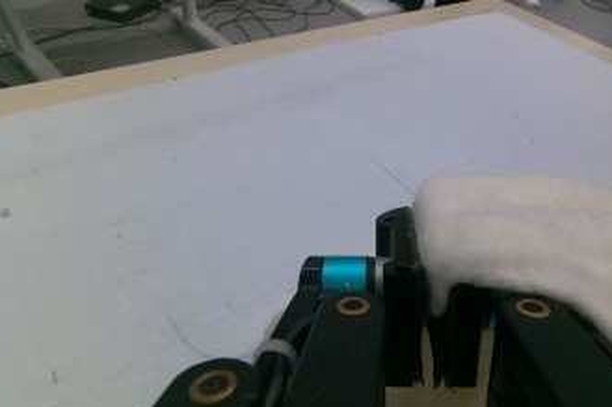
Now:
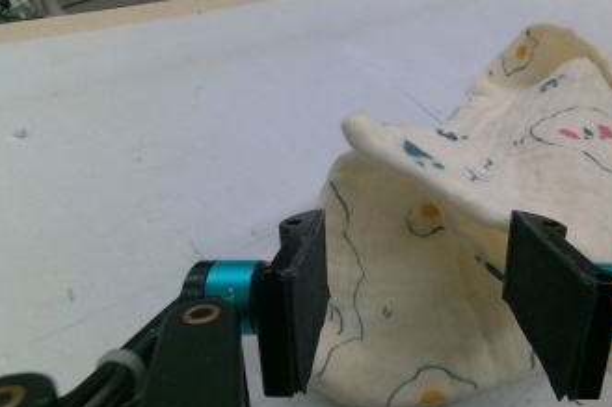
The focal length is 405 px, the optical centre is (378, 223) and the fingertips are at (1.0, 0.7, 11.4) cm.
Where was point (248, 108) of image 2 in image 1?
[223, 178]
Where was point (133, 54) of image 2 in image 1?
[110, 125]
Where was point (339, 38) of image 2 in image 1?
[310, 102]
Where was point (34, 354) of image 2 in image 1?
out of view
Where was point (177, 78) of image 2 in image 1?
[154, 149]
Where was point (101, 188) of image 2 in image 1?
[82, 266]
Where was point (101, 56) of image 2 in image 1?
[80, 128]
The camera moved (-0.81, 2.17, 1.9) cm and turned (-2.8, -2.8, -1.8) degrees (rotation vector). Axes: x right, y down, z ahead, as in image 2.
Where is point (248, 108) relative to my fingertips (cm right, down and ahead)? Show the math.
Same point in image 1: (223, 178)
Lens distortion: small
With the camera's turn undone = (223, 178) rotated by (2.8, 2.8, 1.8) degrees = (246, 154)
Shift in y = 154 - 108 = 46 px
Pixels from centre = 154 - 223 = -69 px
Depth = (focal length * move down - pixels from centre * move ahead) / shift = (405 * 2.17 - (-69) * 1.9) / 46 = (878.85 - (-131.1)) / 46 = 1009.95 / 46 = 22.0 cm
Right of the camera = (x - centre x) * depth / focal length = (248 - 378) * 22.0 / 405 = -7.1 cm
Down from the camera = (y - centre y) * depth / focal length = (108 - 223) * 22.0 / 405 = -6.2 cm
Offset = (right, down, depth) - fingertips = (-7.1, -6.2, 22.0) - (1.0, 0.7, 11.4) = (-8.1, -6.9, 10.6) cm
Between the fingers? no
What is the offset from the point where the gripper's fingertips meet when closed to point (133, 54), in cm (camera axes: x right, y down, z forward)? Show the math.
Same point in image 1: (110, 125)
Lens distortion: small
With the camera's turn undone = (110, 125) rotated by (2.8, 2.8, 1.8) degrees = (138, 99)
Shift in y = 99 - 54 = 45 px
Pixels from centre = 99 - 223 = -124 px
Depth = (focal length * move down - pixels from centre * move ahead) / shift = (405 * 2.17 - (-124) * 1.9) / 45 = (878.85 - (-235.6)) / 45 = 1114.45 / 45 = 24.8 cm
Right of the camera ~ -15.1 cm
Down from the camera ~ -10.5 cm
Offset = (right, down, depth) - fingertips = (-15.1, -10.5, 24.8) - (1.0, 0.7, 11.4) = (-16.1, -11.2, 13.4) cm
Between the fingers? no
